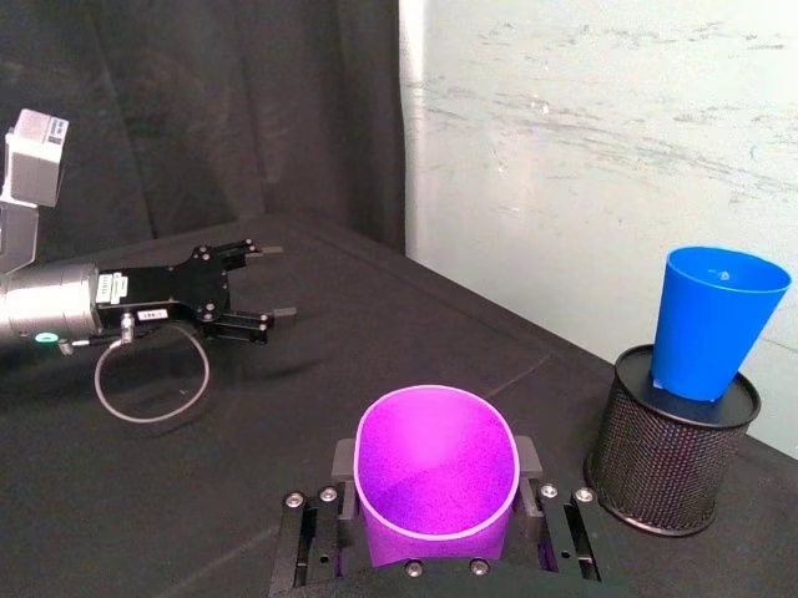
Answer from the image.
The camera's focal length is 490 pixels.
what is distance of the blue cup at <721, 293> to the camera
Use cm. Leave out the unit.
26
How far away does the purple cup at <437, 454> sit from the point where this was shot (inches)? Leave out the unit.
7
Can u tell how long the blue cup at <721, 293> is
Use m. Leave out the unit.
0.09
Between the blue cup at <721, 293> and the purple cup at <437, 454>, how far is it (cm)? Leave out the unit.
19
